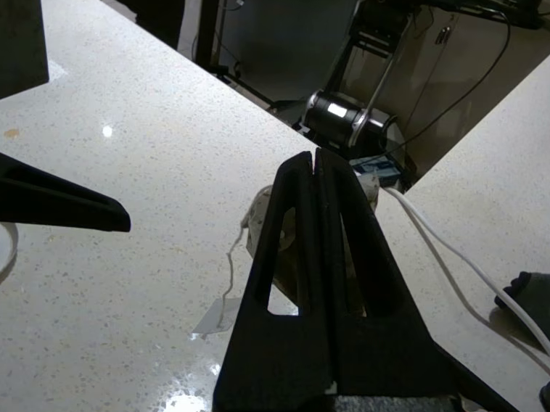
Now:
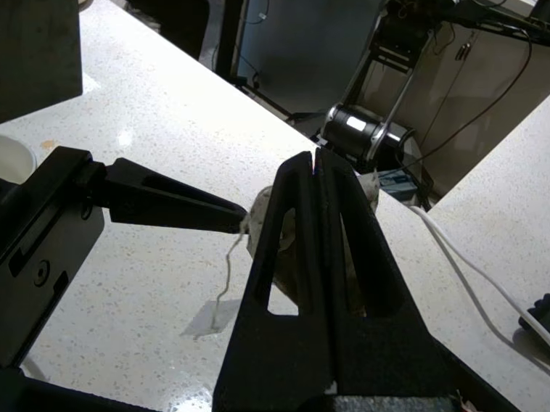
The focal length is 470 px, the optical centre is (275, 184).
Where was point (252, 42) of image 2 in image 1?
[233, 30]
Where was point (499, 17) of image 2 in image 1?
[478, 0]
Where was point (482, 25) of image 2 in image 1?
[462, 8]
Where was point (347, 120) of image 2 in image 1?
[328, 106]
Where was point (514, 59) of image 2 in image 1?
[493, 42]
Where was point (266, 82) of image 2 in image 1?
[247, 70]
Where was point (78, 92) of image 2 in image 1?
[45, 79]
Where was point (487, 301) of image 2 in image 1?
[464, 281]
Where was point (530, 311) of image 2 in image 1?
[505, 290]
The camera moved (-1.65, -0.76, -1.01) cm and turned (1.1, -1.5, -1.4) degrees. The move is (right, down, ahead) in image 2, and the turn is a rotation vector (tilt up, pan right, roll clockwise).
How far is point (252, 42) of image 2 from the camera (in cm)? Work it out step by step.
Match in image 1: (233, 30)
Lens distortion: small
With the camera's turn undone = (233, 30) rotated by (-1.1, 1.5, 1.4) degrees = (249, 39)
Disparity in x = 249 - 252 = -3 px, too small to triangulate
Depth by eye ≈ 208.7 cm
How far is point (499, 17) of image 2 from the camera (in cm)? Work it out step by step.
Match in image 1: (478, 0)
Lens distortion: small
With the camera's turn undone = (478, 0) rotated by (-1.1, 1.5, 1.4) degrees = (496, 13)
Disparity in y = 13 - 17 = -4 px, too small to triangulate
Depth by eye ≈ 126.8 cm
